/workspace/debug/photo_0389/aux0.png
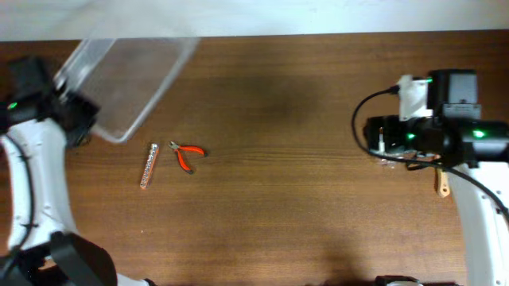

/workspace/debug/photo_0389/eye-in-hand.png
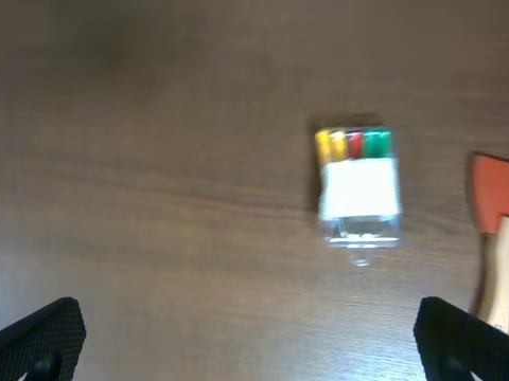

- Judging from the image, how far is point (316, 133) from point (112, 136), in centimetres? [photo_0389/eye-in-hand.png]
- About 20.9 centimeters
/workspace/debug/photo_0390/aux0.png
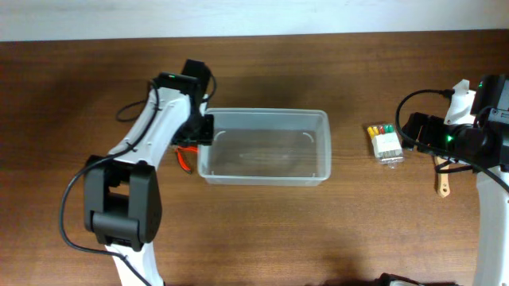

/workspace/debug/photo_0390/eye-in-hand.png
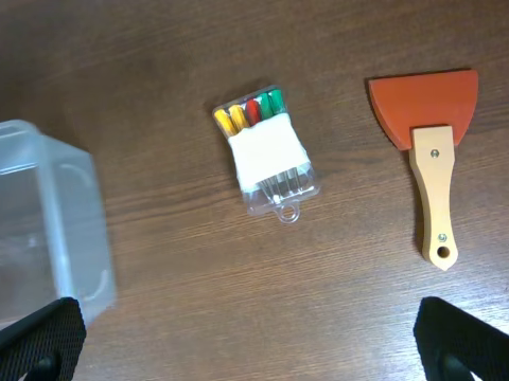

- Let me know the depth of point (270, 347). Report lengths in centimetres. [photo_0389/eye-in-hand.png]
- About 33.2 centimeters
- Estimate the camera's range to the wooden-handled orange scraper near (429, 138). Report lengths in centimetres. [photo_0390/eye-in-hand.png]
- About 31.7 centimeters
